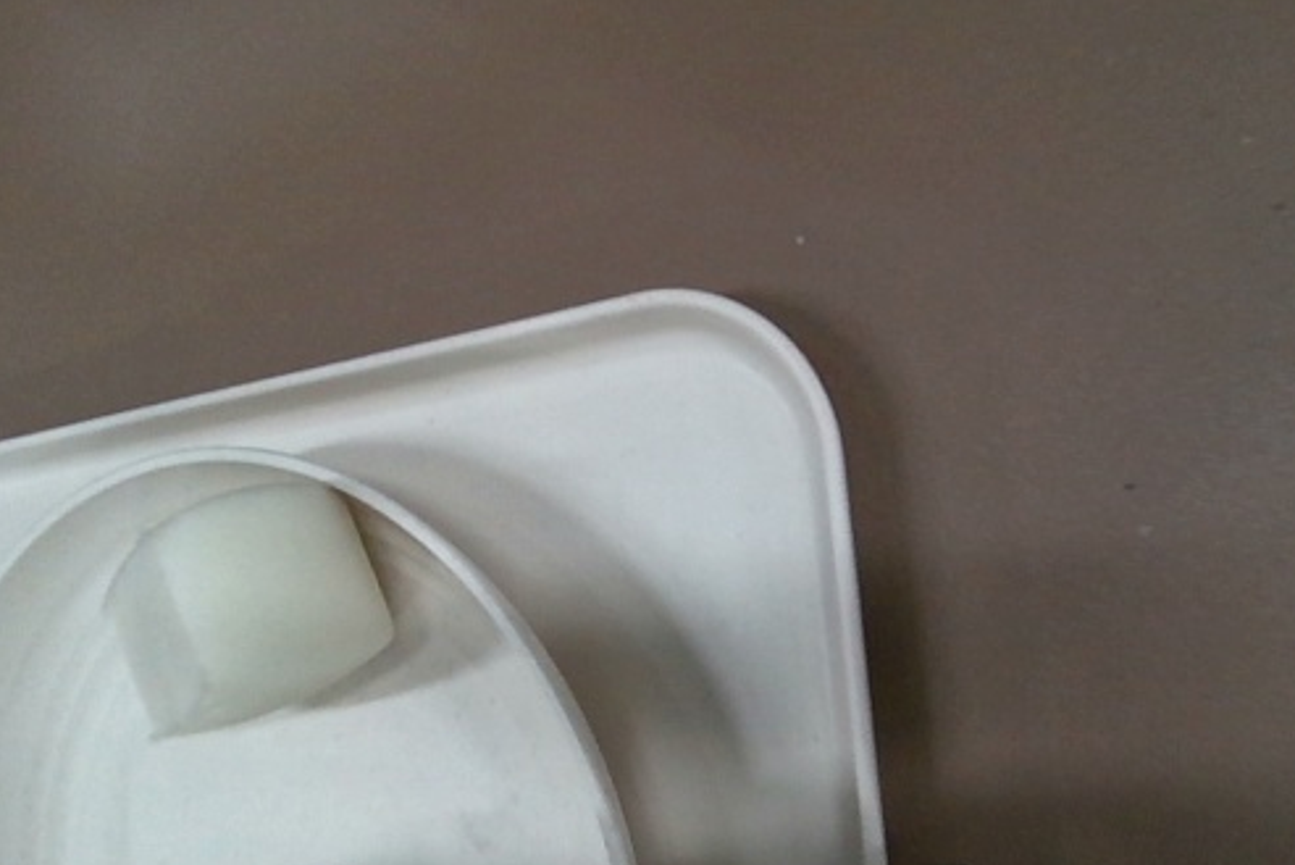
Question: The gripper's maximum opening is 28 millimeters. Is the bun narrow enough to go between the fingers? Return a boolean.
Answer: false

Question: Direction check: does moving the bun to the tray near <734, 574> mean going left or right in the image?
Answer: right

